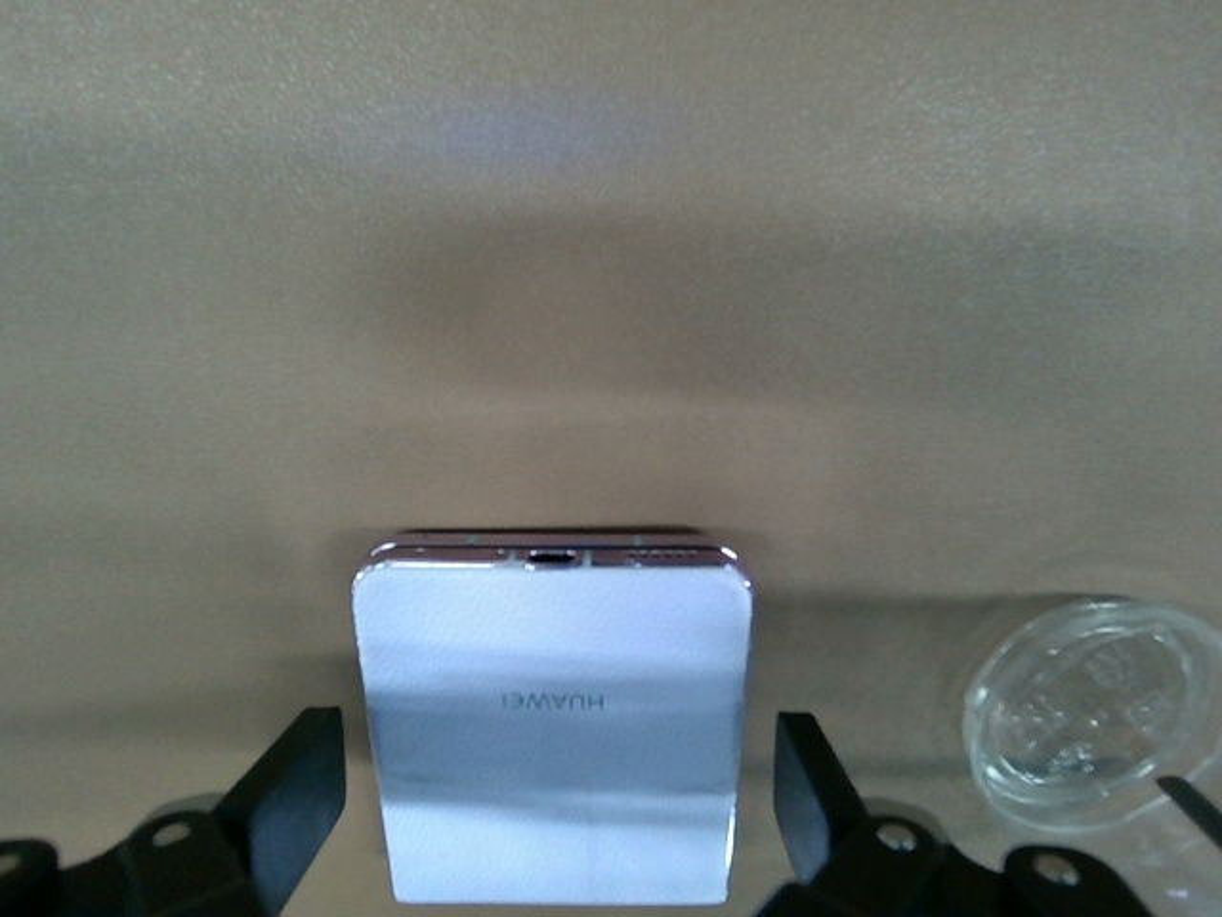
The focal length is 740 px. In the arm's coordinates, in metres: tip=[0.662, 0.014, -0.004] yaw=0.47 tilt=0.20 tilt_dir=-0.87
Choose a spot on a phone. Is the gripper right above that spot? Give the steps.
Phone: pixel (554, 673)
Where the gripper would land: (567, 730)
Error right in the picture ≈ -0.002 m
Error up in the picture ≈ 0.026 m
Picture right, in the arm's axes = (cos(yaw), sin(yaw)) = (cos(0.47), sin(0.47)) = (0.892, 0.453)
Picture up, in the arm's axes = (-sin(yaw), cos(yaw)) = (-0.453, 0.892)
Move = error right × picture right + error up × picture up = -0.002 × (0.892, 0.453) + 0.026 × (-0.453, 0.892) = (-0.014, 0.022) m
Target = tip + move = (0.662, 0.014) + (-0.014, 0.022) = (0.648, 0.036) m
Distance to move = √((-0.014)² + 0.022²) = 0.026 m
Lined up (within 0.02 m)? 0.026 ≥ 0.02, so no
